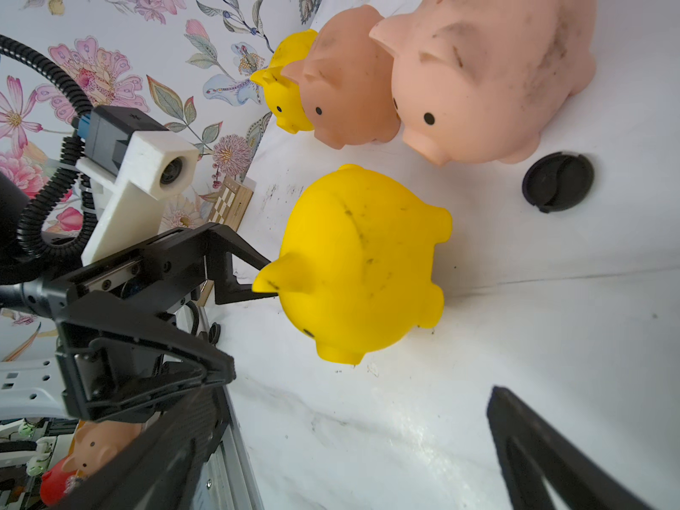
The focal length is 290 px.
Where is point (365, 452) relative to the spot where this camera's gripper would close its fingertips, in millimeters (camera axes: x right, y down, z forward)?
(17, 93, 126)

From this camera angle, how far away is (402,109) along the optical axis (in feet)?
0.592

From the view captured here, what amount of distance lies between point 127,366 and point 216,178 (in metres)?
0.603

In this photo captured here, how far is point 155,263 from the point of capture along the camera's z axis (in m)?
0.182

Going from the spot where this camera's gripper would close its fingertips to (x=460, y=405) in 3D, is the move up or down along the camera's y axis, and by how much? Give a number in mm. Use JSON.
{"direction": "down", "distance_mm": 41}

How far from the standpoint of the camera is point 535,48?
13.2cm

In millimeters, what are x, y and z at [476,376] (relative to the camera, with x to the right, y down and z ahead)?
(86, 70, 178)

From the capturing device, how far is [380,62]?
0.233 m

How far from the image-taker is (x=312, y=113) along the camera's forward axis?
0.902 feet

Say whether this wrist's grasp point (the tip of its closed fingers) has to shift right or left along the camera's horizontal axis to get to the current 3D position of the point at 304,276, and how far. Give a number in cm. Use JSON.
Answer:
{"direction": "left", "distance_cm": 2.1}

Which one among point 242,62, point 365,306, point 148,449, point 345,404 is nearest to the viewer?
point 148,449

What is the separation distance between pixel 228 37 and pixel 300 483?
731 mm

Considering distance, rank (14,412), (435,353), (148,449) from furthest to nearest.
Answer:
(14,412)
(435,353)
(148,449)

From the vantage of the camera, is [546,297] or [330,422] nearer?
[546,297]

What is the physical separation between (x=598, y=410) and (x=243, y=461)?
348 millimetres

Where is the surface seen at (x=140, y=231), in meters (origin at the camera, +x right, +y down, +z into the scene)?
(-0.125, -0.014, 0.183)

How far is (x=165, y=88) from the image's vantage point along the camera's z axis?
22.42 inches

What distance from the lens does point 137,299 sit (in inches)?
6.96

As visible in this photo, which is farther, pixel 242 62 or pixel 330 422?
pixel 242 62

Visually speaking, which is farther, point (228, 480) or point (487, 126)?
point (228, 480)

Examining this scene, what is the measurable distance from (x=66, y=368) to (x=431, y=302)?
17.6 centimetres

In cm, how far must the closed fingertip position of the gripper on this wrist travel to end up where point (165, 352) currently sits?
9.6

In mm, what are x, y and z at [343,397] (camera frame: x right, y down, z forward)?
(4, 116, 254)

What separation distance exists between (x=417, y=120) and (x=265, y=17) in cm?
63.7

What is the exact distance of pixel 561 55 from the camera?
0.137m

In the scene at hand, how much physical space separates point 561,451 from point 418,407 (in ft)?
0.479

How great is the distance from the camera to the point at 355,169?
16.4 cm
